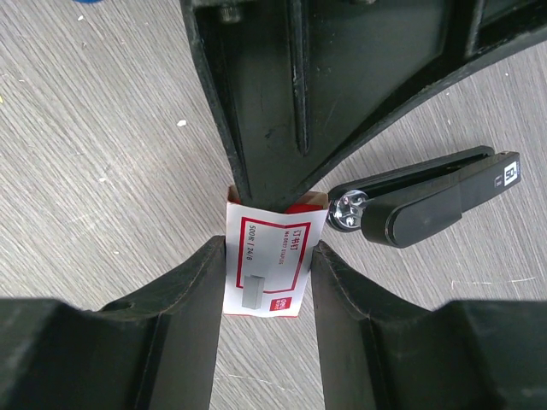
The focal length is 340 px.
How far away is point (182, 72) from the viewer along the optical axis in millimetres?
212

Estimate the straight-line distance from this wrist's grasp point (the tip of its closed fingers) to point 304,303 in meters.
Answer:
0.13

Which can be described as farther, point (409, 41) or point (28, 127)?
point (28, 127)

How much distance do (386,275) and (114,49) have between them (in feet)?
0.84

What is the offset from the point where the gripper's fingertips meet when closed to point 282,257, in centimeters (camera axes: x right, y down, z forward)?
(0.6, 0.3, -1.6)

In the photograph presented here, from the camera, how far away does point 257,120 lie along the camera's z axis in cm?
9.8

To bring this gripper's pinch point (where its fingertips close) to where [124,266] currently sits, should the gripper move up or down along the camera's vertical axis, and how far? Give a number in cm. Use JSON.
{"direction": "down", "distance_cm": 2.4}

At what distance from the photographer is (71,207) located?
21.1cm

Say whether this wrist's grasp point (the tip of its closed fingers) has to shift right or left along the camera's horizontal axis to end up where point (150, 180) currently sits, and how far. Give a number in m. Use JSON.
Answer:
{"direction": "left", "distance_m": 0.079}

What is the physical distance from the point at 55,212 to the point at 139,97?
90 millimetres

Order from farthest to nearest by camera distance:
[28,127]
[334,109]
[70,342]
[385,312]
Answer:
[28,127]
[334,109]
[385,312]
[70,342]

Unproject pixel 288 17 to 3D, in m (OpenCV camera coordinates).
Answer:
(0.003, -0.044, 0.079)

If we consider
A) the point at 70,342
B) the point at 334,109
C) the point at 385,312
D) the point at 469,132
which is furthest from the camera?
the point at 469,132

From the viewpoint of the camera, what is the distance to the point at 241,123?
3.90 inches

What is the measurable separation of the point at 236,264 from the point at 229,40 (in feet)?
0.27

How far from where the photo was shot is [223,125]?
0.09m

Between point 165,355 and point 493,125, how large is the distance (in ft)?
1.02

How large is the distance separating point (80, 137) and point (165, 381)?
187 mm

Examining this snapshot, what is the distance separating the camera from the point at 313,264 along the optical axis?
129mm

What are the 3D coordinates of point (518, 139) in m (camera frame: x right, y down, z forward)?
(0.210, -0.056, 0.285)

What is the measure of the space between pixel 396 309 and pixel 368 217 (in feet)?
0.45

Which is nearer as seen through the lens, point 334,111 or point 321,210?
point 334,111

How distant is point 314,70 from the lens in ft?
0.29

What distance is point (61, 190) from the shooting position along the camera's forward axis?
20.8 centimetres

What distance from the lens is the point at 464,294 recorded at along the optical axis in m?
0.30

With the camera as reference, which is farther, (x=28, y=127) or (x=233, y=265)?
(x=28, y=127)

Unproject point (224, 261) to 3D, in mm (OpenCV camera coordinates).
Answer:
(-20, 22, 132)
